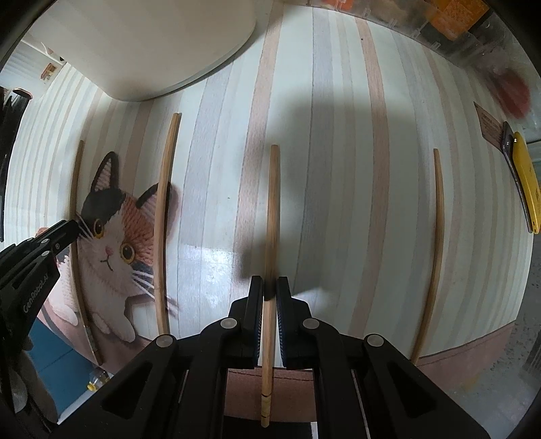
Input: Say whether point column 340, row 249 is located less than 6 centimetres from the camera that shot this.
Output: No
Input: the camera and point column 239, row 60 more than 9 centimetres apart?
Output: Yes
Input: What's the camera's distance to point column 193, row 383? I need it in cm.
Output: ~4.4 centimetres
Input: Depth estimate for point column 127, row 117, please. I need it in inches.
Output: ~5.0 inches
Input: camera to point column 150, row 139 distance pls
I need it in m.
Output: ~0.127 metres
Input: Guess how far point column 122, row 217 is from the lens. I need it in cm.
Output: ~13.0 centimetres
